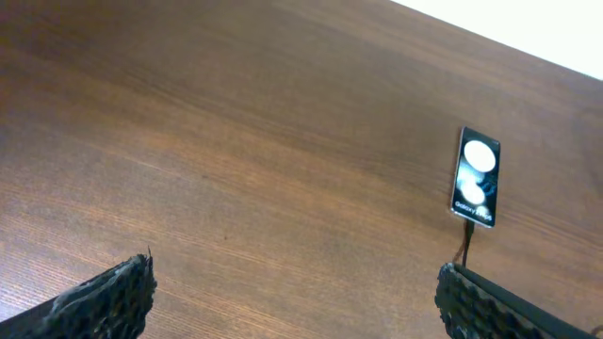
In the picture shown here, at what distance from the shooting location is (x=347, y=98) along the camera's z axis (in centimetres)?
51.3

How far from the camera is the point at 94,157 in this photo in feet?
1.27

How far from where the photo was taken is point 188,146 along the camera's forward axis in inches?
16.56

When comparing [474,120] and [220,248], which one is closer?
[220,248]

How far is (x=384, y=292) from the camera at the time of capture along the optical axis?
0.39 metres

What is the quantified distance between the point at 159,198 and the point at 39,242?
0.430 feet

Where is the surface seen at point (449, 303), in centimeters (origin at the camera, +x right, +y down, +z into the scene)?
(4.6, 4.1, 9.4)

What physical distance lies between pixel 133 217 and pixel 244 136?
179 millimetres

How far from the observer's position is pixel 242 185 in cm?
41.2

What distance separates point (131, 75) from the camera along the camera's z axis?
0.45 m

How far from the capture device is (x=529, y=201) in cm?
49.6

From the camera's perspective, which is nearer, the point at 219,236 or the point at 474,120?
the point at 219,236

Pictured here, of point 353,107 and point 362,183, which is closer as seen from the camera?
point 362,183

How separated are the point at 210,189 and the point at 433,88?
0.43 m

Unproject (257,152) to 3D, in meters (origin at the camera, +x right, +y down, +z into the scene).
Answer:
(-0.063, -0.026, 0.438)

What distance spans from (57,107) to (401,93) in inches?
20.70

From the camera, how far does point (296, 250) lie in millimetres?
390

